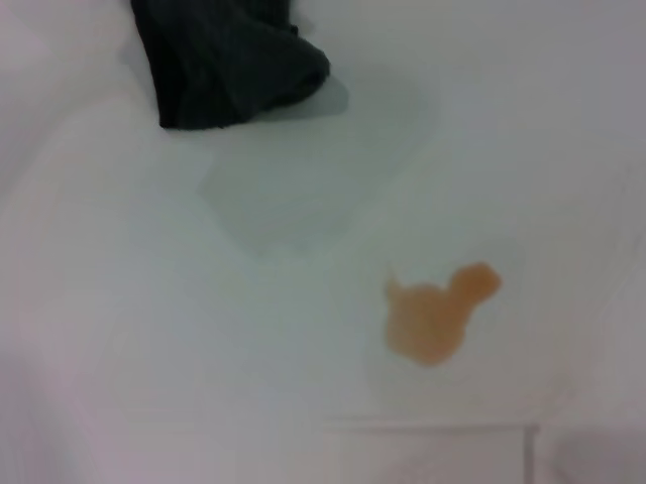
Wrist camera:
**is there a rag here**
yes

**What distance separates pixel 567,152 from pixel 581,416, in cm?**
12.2 cm

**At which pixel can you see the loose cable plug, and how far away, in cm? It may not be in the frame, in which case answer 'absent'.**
absent

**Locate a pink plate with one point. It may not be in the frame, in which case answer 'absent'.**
absent

